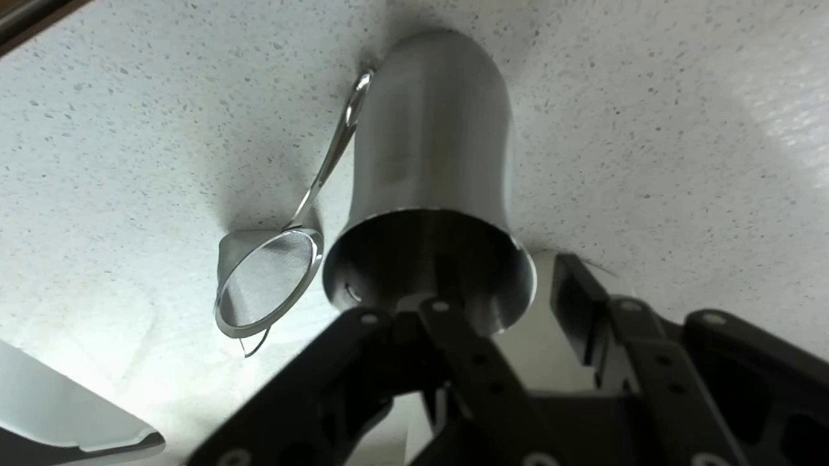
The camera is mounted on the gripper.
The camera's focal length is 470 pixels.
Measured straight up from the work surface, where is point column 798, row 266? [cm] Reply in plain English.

It's 0.0 cm up.

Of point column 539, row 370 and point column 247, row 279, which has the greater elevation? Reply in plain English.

It's point column 539, row 370.

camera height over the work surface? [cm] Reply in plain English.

It's 27.6 cm up.

